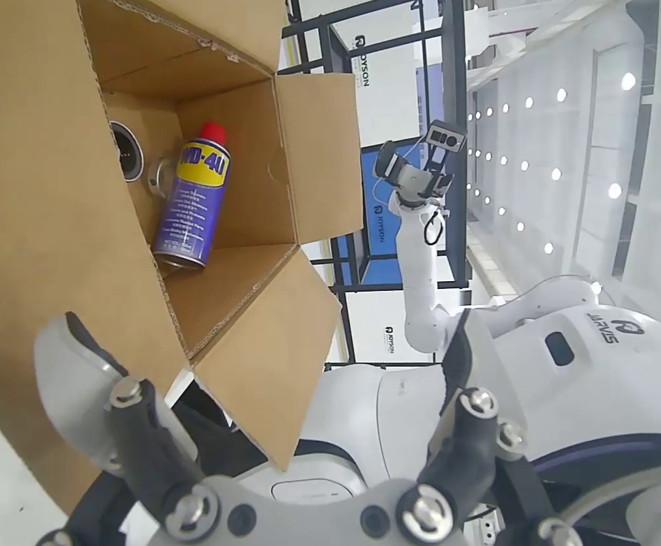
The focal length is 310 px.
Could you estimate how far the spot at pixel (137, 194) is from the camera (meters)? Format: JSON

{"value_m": 0.363}

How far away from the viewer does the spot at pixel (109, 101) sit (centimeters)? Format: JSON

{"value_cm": 33.3}

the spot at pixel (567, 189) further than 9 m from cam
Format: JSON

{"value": false}

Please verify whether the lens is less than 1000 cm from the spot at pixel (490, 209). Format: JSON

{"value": true}

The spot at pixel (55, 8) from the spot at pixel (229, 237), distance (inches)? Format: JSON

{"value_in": 15.1}

